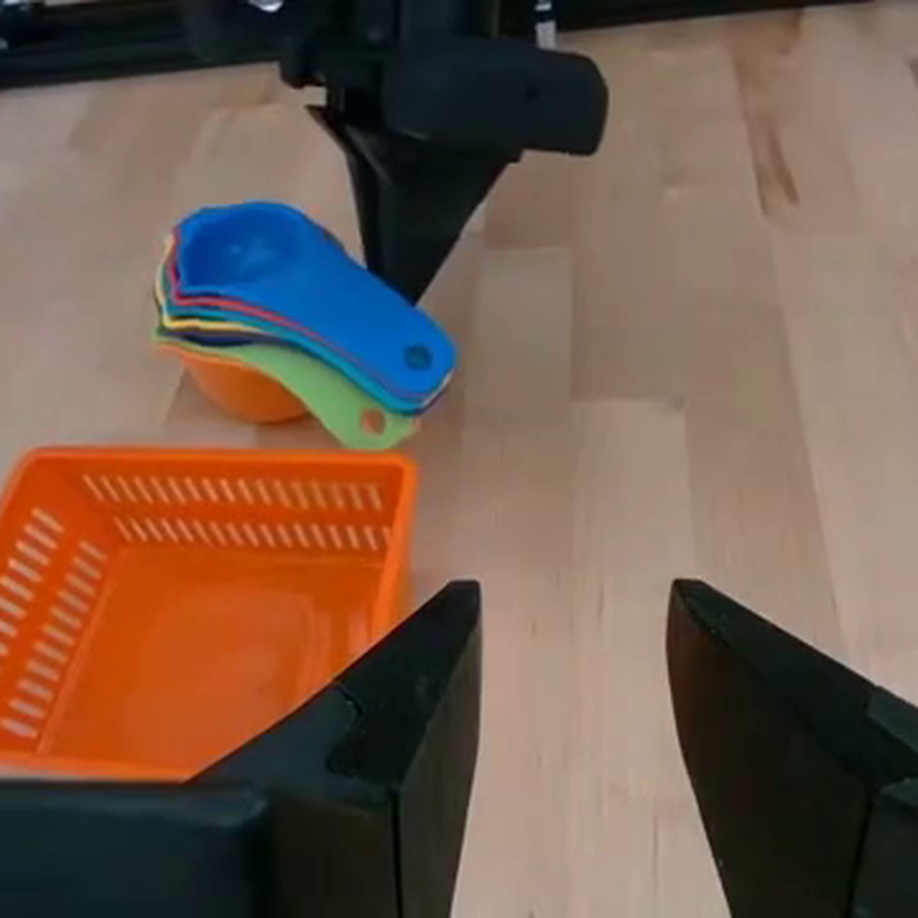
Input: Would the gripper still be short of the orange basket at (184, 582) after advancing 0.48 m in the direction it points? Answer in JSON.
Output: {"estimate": false}
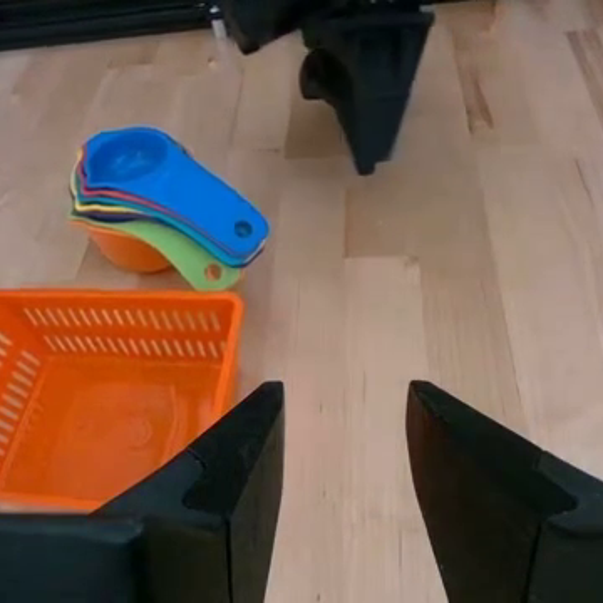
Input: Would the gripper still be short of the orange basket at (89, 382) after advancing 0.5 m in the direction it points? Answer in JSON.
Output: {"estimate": false}
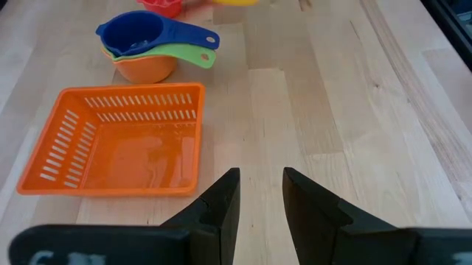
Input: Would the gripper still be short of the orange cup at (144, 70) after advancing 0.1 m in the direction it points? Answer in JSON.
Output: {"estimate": true}
